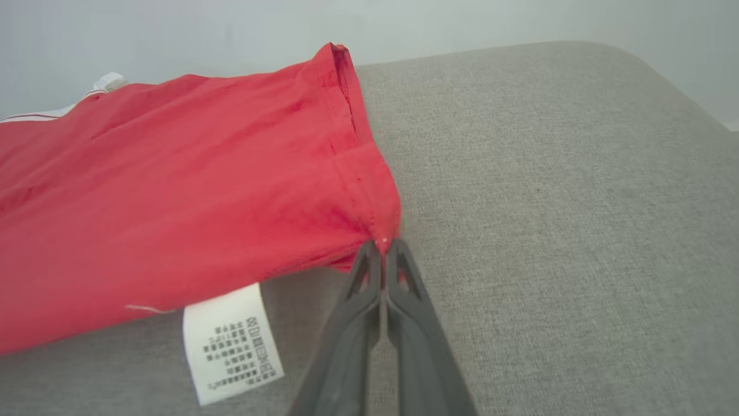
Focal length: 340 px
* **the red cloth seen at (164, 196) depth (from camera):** 8.2 in.
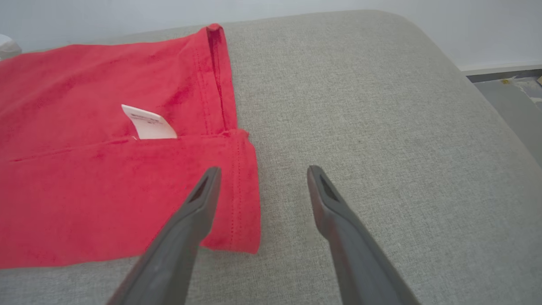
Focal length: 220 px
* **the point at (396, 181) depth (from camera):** 6.6 in.
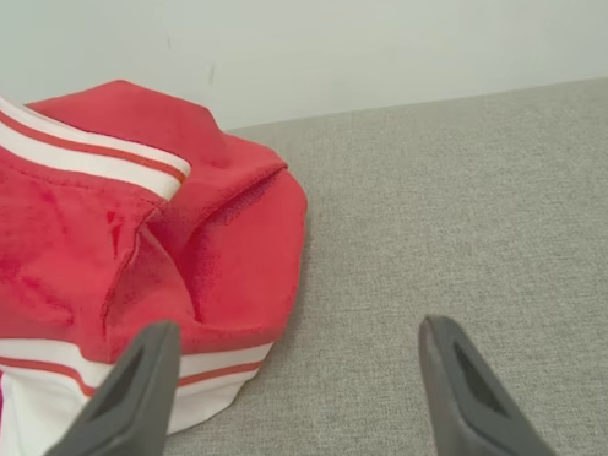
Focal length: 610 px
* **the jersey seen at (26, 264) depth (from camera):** 8.1 in.
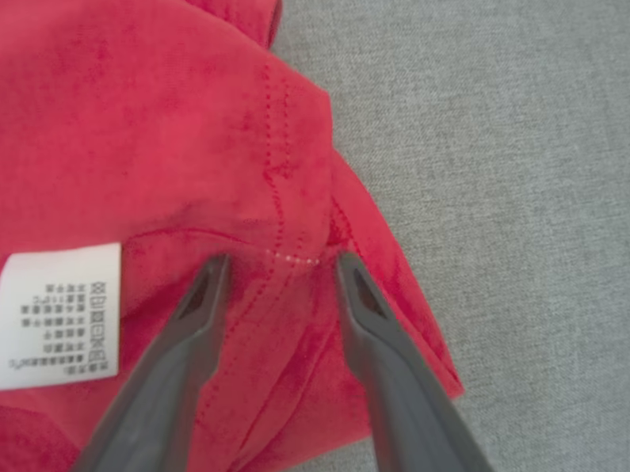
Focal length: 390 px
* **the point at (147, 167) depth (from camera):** 3.8 in.
